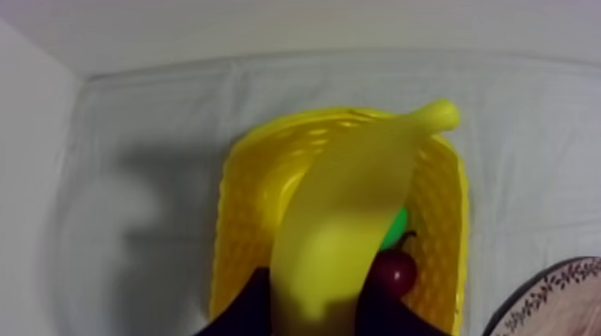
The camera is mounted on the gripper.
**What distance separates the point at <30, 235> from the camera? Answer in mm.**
Roughly 360 mm

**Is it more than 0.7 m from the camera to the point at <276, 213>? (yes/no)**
No

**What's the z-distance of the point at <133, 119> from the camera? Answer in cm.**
Roughly 44.8 cm

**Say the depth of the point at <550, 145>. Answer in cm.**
Roughly 39.1 cm

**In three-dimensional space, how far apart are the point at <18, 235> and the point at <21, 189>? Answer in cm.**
Roughly 5.8 cm

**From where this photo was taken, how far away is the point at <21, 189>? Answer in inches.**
Roughly 13.9 in

